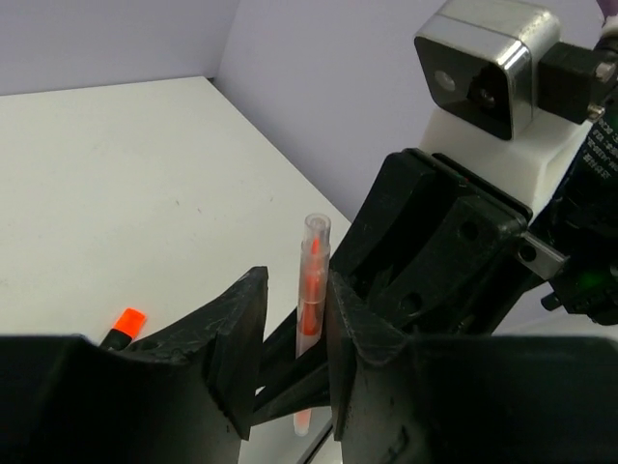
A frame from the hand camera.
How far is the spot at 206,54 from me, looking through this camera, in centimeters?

83.6 centimeters.

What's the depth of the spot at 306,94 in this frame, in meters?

0.783 meters.

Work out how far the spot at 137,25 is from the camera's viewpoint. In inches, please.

26.3 inches.

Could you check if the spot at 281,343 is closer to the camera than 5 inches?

No.

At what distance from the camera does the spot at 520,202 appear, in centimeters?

14.2 centimeters.

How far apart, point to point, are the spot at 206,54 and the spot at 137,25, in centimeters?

18.8 centimeters.

